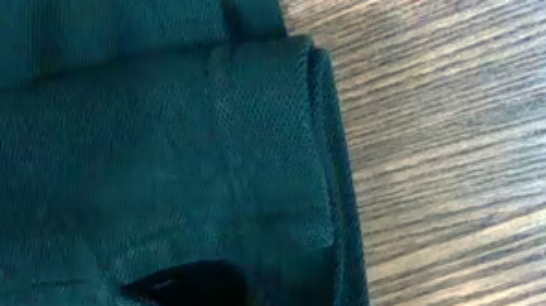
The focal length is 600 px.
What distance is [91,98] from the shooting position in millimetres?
134

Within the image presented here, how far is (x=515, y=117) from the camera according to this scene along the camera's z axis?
0.427ft

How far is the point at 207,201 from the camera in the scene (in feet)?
0.440

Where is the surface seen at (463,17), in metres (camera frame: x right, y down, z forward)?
(0.038, -0.027, 0.124)

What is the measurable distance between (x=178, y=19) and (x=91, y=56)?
0.074ft

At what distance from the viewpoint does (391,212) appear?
0.140m

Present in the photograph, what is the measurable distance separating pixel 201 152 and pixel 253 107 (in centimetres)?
1.6

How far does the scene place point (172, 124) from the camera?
13.1 cm

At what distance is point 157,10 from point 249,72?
0.025m

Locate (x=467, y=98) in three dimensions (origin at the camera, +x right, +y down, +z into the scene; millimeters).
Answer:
(41, -11, 130)

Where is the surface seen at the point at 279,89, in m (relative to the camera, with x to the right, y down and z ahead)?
(0.001, -0.013, 0.124)

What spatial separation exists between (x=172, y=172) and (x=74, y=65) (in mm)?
34

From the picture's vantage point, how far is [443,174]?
13.6 centimetres

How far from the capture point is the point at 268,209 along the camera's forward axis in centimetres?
13.2

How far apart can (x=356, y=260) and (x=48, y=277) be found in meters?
0.076

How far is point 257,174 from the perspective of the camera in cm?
12.9

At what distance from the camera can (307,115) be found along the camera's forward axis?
0.124m
